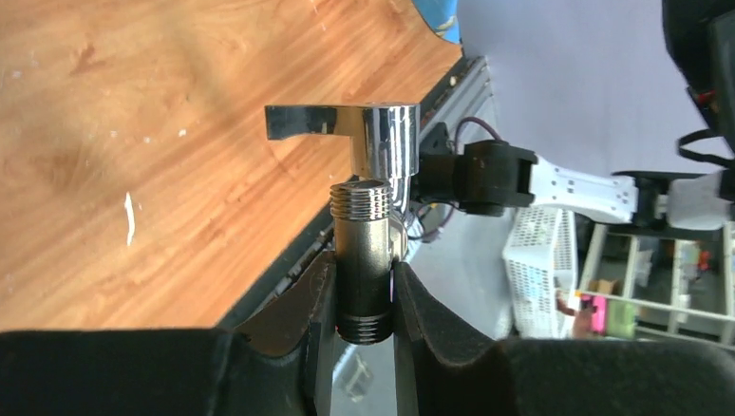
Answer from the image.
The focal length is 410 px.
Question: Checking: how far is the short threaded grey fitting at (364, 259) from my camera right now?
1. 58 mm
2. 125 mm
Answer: 2

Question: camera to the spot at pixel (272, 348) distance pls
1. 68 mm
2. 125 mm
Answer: 1

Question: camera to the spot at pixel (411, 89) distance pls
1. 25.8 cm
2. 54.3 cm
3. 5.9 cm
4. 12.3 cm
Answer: 2

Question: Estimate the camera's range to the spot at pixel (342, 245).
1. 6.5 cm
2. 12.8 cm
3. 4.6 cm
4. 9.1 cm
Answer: 2

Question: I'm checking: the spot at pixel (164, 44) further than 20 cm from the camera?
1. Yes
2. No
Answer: 1

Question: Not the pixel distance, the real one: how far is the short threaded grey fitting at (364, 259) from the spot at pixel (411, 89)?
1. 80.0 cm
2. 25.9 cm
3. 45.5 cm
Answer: 3

